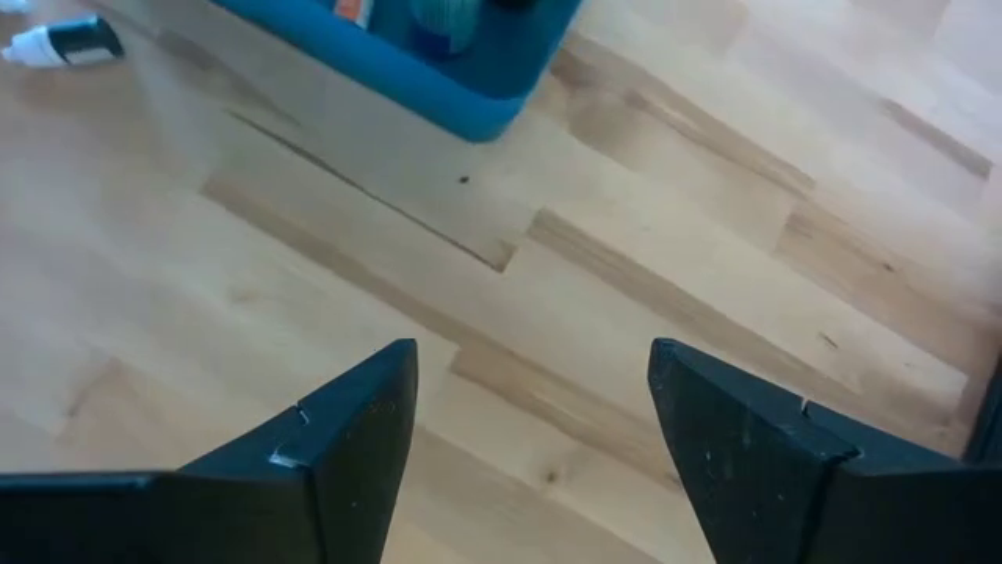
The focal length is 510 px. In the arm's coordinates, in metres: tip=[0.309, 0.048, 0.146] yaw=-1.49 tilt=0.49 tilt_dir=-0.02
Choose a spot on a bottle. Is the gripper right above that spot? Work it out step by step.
Bottle: at (71, 44)
Spot straight below the gripper: (504, 355)
Error right in the image ≈ -0.211 m
Error up in the image ≈ 0.146 m
Image right, in the arm's axes = (cos(yaw), sin(yaw)) = (cos(-1.49), sin(-1.49)) = (0.081, -0.997)
Image up, in the arm's axes = (-sin(yaw), cos(yaw)) = (0.997, 0.081)
Move = error right × image right + error up × image up = -0.211 × (0.081, -0.997) + 0.146 × (0.997, 0.081) = (0.128, 0.222) m
New position = tip + move = (0.309, 0.048) + (0.128, 0.222) = (0.437, 0.270) m
Distance to move = √(0.128² + 0.222²) = 0.256 m
Lined up (within 0.02 m)? 0.256 ≥ 0.02, so no
